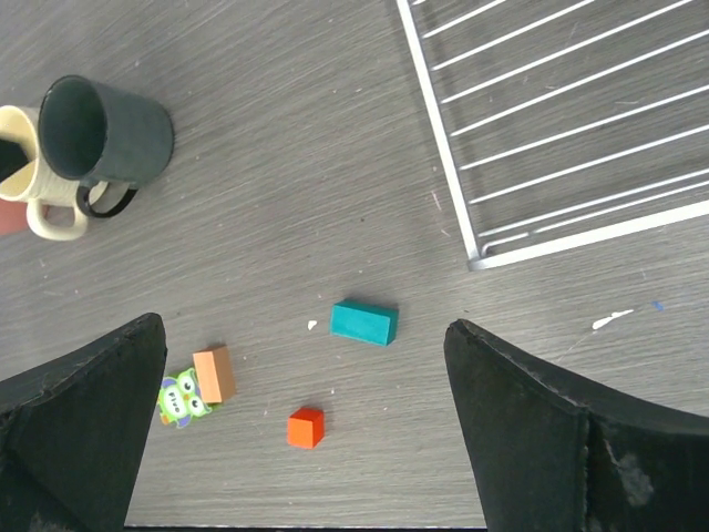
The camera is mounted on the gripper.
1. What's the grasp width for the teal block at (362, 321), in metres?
0.030 m
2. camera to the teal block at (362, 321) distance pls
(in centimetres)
38.6 cm
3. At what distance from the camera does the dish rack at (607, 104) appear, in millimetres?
319 mm
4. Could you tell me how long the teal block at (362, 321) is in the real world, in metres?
0.053 m
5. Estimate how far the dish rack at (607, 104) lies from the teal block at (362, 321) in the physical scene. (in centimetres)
23.0 cm
